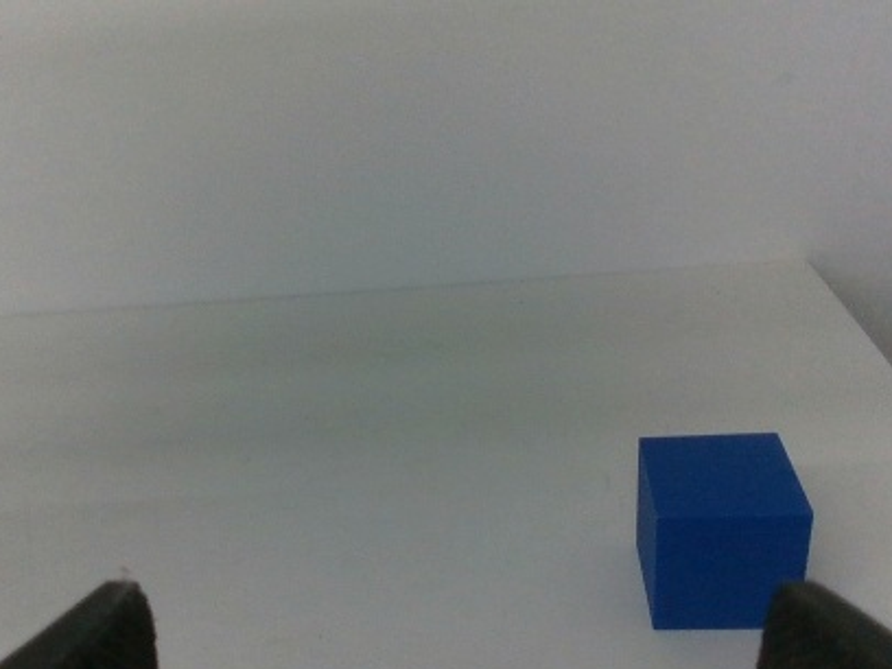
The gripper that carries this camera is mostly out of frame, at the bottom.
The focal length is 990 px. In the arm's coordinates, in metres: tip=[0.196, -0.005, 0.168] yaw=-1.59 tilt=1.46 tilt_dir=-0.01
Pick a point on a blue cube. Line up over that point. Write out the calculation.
Blue cube: pixel (722, 527)
Spot straight below the gripper: below the image
Error right in the image ≈ 0.088 m
Error up in the image ≈ 0.183 m
Image right, in the arm's axes = (cos(yaw), sin(yaw)) = (cos(-1.59), sin(-1.59)) = (-0.019, -1.000)
Image up, in the arm's axes = (-sin(yaw), cos(yaw)) = (1.000, -0.019)
Move = error right × image right + error up × image up = 0.088 × (-0.019, -1.000) + 0.183 × (1.000, -0.019) = (0.181, -0.091) m
Goal = tip + move = (0.196, -0.005) + (0.181, -0.091) = (0.377, -0.096) m
Distance to move = √(0.181² + (-0.091)²) = 0.203 m
Already lined up (within 0.02 m)? 0.203 ≥ 0.02, so no
